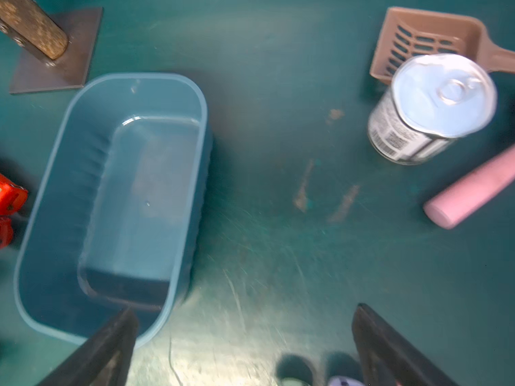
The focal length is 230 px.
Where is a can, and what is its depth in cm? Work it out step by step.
Position in the image: (435, 105)
Endpoints: (403, 63), (450, 144)
Size in the image = √((450 − 403)² + (144 − 63)²) = 94 px
True size ≈ 7.9 cm
Distance = focal length × true size / size in the image = 230 × 7.9 / 94 = 19.3 cm
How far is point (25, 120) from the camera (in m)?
0.351
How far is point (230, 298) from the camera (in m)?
0.244
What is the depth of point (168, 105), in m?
0.294
